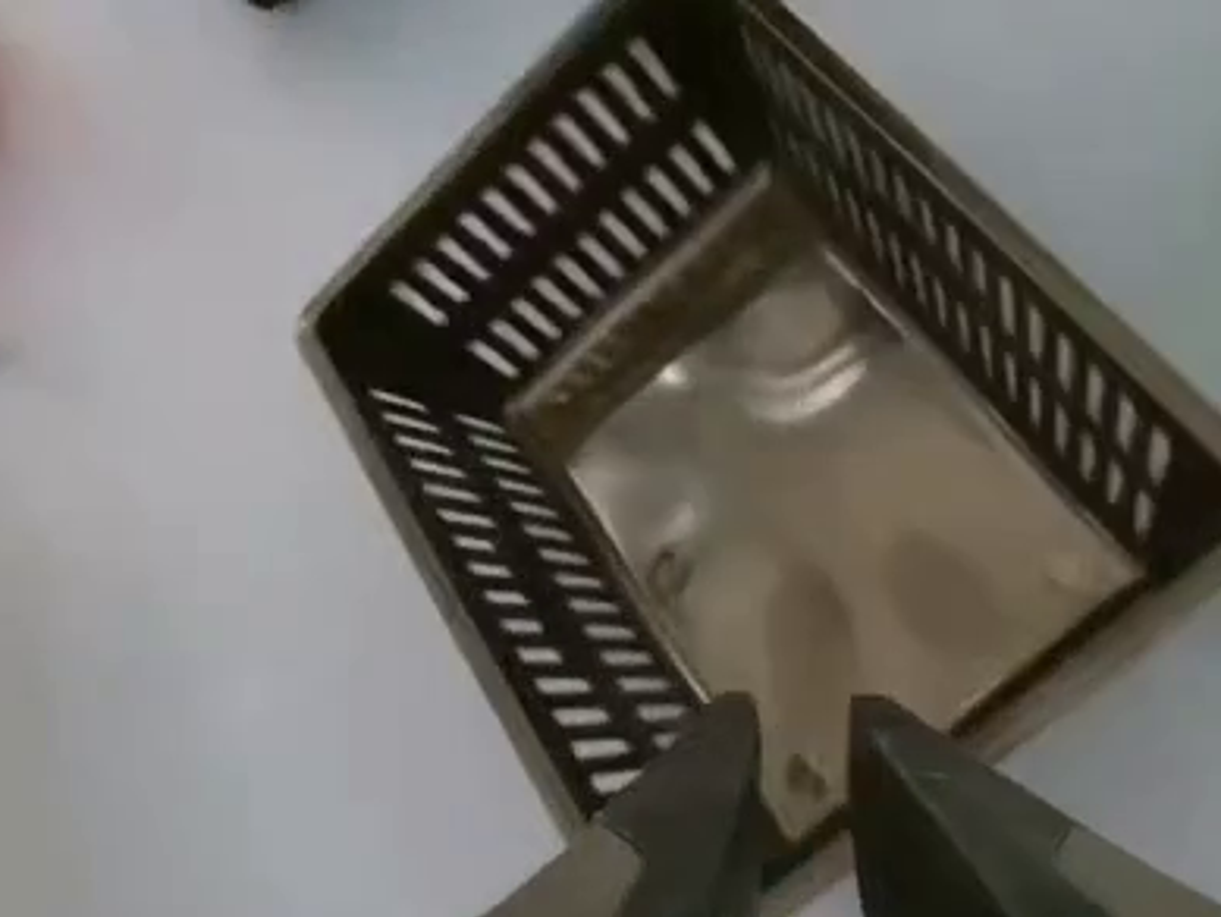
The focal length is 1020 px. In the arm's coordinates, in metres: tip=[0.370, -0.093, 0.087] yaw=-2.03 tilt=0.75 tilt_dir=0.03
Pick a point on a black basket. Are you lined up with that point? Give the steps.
Black basket: at (688, 95)
Where the gripper would land if lowered vertically: (973, 812)
Gap right in the image ≈ -0.037 m
Gap up in the image ≈ 0.143 m
Image right, in the arm's axes = (cos(yaw), sin(yaw)) = (cos(-2.03), sin(-2.03)) = (-0.443, -0.896)
Image up, in the arm's axes = (-sin(yaw), cos(yaw)) = (0.896, -0.443)
Move = gap right * image right + gap up * image up = -0.037 * (-0.443, -0.896) + 0.143 * (0.896, -0.443) = (0.145, -0.030) m
Goal = tip + move = (0.370, -0.093) + (0.145, -0.030) = (0.515, -0.123) m
Length of the move = sqrt(0.145^2 + (-0.030)^2) = 0.148 m
Lined up (within 0.02 m)? 0.148 >= 0.02, so no
